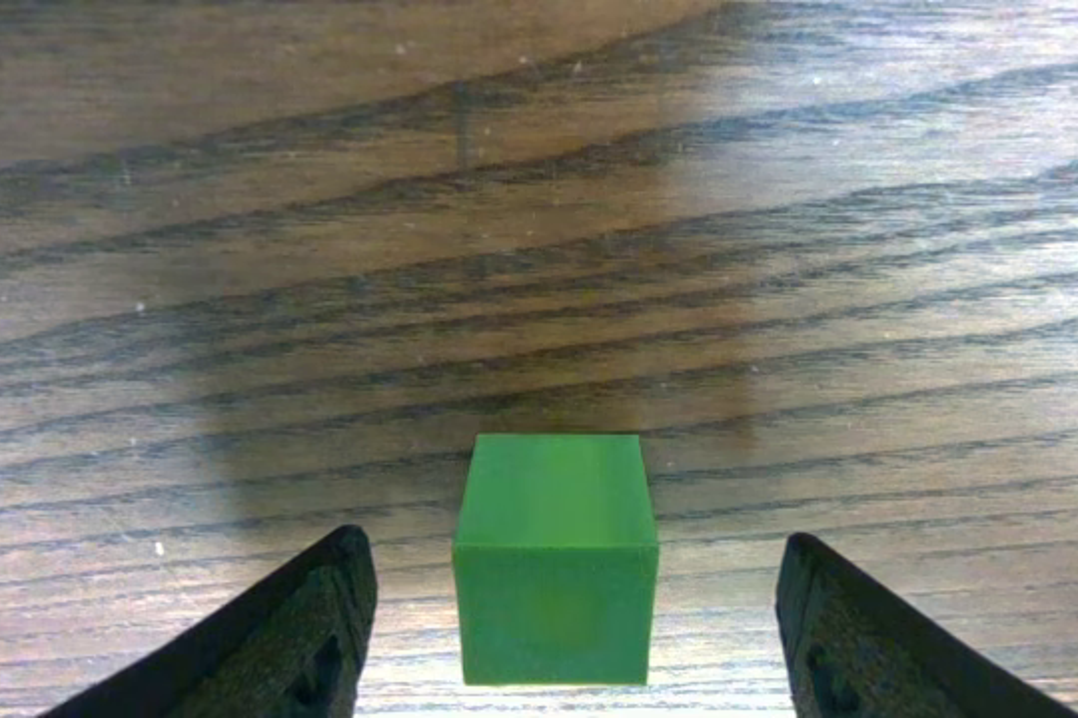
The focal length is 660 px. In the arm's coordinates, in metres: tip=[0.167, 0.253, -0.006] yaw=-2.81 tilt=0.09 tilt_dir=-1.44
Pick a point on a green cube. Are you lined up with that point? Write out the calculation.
Green cube: at (557, 569)
Where the gripper would land: (574, 566)
Error right in the image: about -0.002 m
Error up in the image: about 0.012 m
Image right, in the arm's axes = (cos(yaw), sin(yaw)) = (cos(-2.81), sin(-2.81)) = (-0.946, -0.326)
Image up, in the arm's axes = (-sin(yaw), cos(yaw)) = (0.326, -0.946)
Move = error right * image right + error up * image up = -0.002 * (-0.946, -0.326) + 0.012 * (0.326, -0.946) = (0.006, -0.011) m
Goal = tip + move = (0.167, 0.253) + (0.006, -0.011) = (0.173, 0.242) m
Length of the move = sqrt(0.006^2 + (-0.011)^2) = 0.013 m
Lined up (within 0.02 m)? 0.013 < 0.02, so yes
